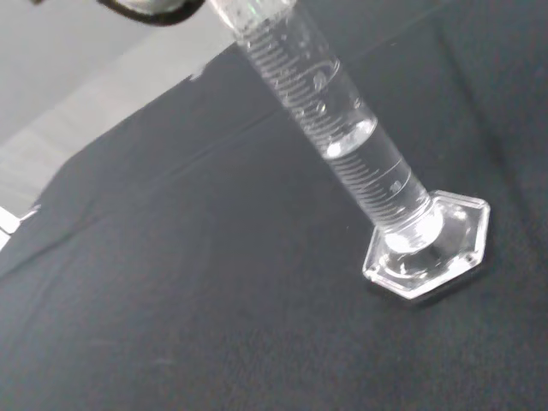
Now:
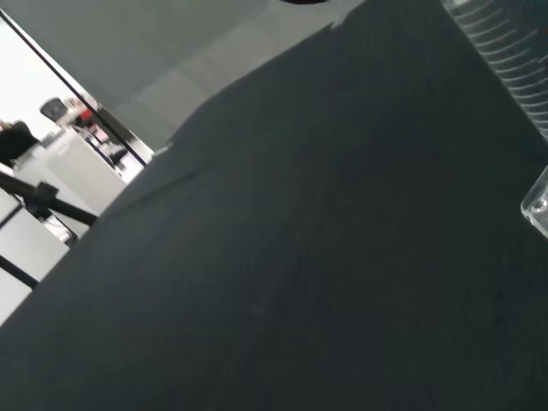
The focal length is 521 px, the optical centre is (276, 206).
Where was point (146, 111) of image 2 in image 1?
[3, 176]
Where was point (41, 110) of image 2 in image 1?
out of view
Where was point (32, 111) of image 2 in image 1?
out of view
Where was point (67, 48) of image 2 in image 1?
out of view
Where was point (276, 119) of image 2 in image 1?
[149, 170]
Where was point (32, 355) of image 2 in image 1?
out of view
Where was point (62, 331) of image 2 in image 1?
out of view
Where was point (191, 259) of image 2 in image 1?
[79, 320]
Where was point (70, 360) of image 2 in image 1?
out of view
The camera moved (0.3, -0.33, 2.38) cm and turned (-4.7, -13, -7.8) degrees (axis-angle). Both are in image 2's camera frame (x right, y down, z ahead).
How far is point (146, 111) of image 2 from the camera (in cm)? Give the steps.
Match in image 1: (3, 176)
Lens distortion: small
With the camera's turn undone = (3, 176) rotated by (4.7, 13, 7.8) degrees = (146, 111)
Shift in x = 146 - 146 = 0 px, too small to triangulate
Depth ≈ 230.3 cm
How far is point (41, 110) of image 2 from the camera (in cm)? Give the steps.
Match in image 1: out of view, so can't triangulate
Depth ≈ 659.6 cm
